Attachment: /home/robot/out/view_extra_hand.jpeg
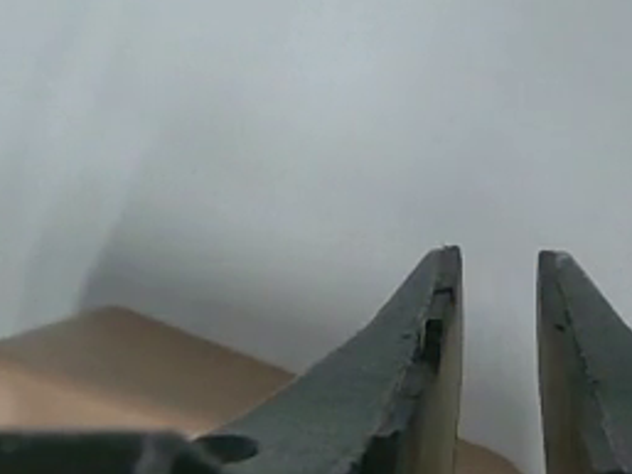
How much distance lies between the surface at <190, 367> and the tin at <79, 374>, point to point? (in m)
about 0.038 meters
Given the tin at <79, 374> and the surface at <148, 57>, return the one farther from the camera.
the surface at <148, 57>
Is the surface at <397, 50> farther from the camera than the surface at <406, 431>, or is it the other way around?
the surface at <397, 50>
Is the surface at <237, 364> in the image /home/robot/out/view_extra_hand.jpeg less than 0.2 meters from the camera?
no
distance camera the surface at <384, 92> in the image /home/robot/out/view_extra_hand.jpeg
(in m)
about 0.311 meters
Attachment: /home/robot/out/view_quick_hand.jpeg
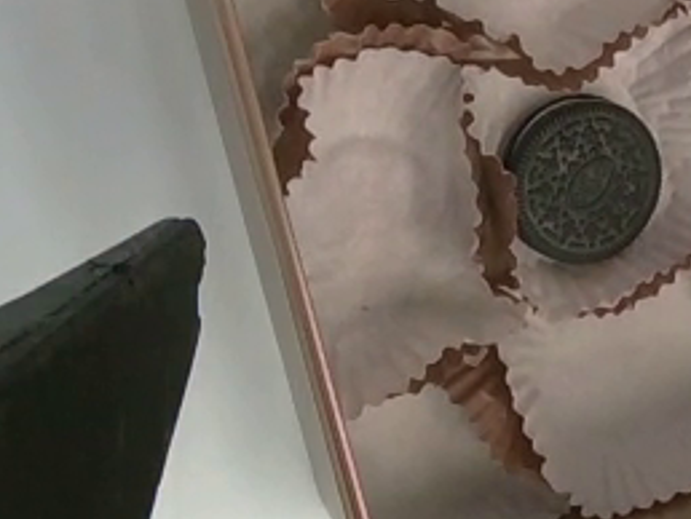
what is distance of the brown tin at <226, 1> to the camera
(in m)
about 0.202 meters
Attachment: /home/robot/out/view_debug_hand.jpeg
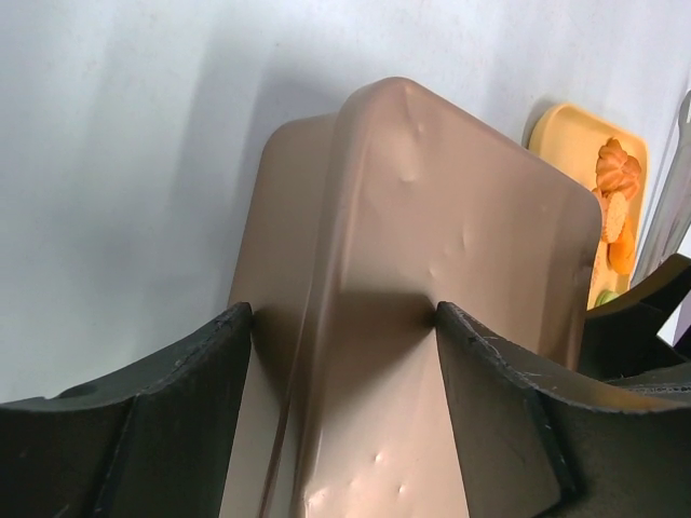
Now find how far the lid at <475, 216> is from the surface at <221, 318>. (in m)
about 0.092 meters
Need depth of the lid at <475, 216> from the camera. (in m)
about 0.149 meters
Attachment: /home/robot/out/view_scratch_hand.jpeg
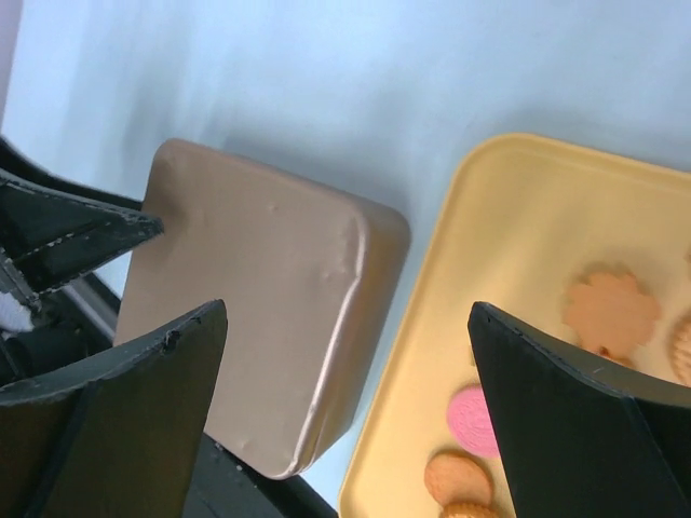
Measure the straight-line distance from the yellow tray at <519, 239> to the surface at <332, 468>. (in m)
about 0.220 meters
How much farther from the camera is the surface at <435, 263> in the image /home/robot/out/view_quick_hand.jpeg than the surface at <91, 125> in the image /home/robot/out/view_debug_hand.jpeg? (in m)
0.146 meters
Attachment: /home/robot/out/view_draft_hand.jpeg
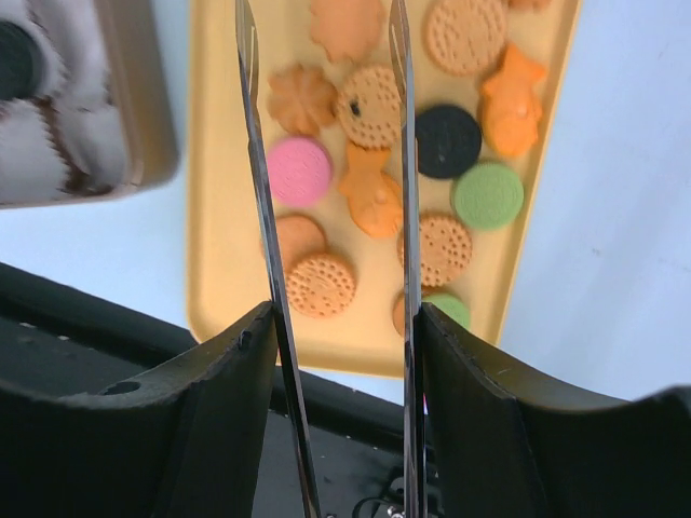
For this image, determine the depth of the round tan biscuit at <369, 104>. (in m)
about 0.251 meters
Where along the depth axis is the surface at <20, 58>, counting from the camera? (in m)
about 0.248 meters
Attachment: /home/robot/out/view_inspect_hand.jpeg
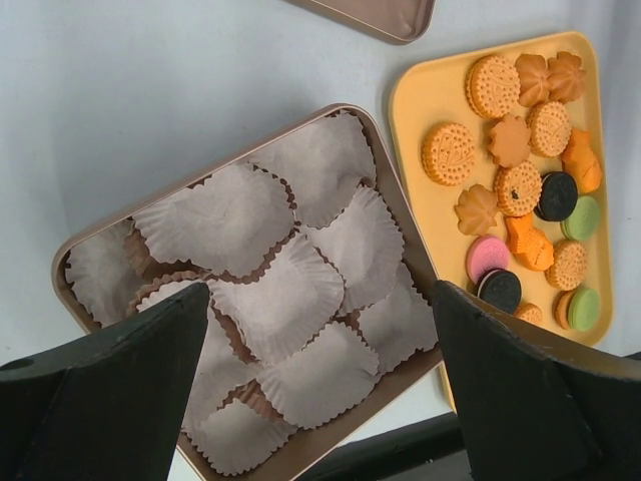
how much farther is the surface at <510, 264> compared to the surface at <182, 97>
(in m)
about 0.119 meters
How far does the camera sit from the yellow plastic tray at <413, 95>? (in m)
about 0.289 meters
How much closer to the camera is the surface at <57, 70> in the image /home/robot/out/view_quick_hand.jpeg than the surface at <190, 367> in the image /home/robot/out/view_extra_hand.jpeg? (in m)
0.075 meters
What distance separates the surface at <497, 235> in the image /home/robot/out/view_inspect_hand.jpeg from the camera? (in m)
about 0.342 meters
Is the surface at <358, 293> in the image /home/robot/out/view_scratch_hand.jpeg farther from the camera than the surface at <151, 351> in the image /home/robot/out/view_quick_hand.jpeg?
yes
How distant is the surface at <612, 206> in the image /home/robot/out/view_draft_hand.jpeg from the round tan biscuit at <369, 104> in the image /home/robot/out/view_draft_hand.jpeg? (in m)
about 0.174 meters
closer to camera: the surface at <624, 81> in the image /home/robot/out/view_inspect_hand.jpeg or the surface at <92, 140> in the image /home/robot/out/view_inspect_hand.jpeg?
the surface at <92, 140> in the image /home/robot/out/view_inspect_hand.jpeg
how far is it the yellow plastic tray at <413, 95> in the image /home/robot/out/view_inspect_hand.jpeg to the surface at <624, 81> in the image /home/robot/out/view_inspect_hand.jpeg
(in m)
about 0.253 meters
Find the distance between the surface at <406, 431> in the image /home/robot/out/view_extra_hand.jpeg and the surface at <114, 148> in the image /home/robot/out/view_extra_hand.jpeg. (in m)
about 0.294 meters
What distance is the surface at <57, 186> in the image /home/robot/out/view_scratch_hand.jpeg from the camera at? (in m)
about 0.323 meters
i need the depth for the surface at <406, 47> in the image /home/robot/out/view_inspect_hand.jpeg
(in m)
about 0.285 meters
